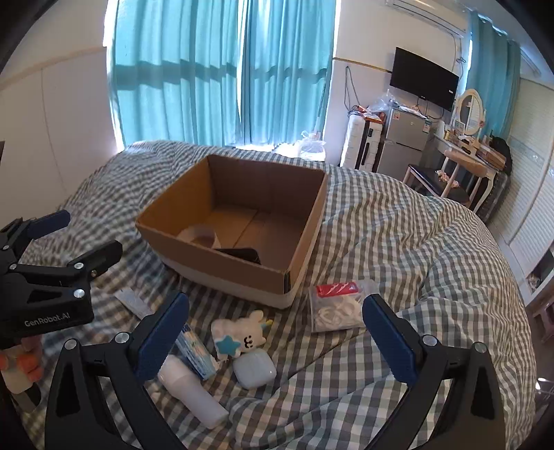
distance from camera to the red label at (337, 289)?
Somewhere near 0.244 m.
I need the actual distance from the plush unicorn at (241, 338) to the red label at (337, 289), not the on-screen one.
Around 0.128 m, point to point.
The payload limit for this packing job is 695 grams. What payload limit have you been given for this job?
695 grams
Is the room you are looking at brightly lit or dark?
Brightly lit
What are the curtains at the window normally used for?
They are used to block light and give privacy.
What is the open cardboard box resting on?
A bed with a striped cover
